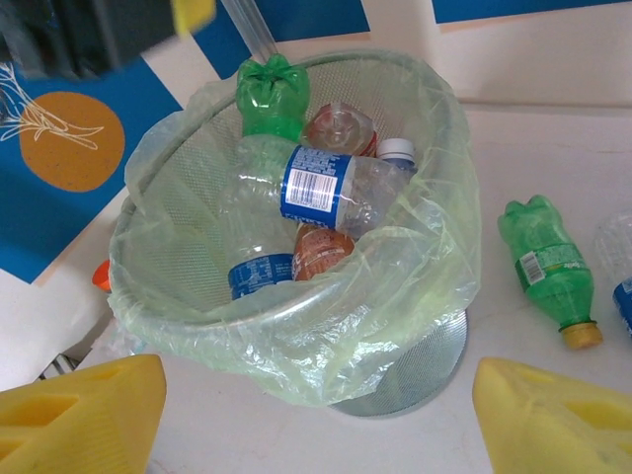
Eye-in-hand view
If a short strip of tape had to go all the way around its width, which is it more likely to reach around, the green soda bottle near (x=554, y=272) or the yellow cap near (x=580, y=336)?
the yellow cap
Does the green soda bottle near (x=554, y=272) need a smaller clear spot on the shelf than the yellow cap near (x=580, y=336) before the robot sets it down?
no
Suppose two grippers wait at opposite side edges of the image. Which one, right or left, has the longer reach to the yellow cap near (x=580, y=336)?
left
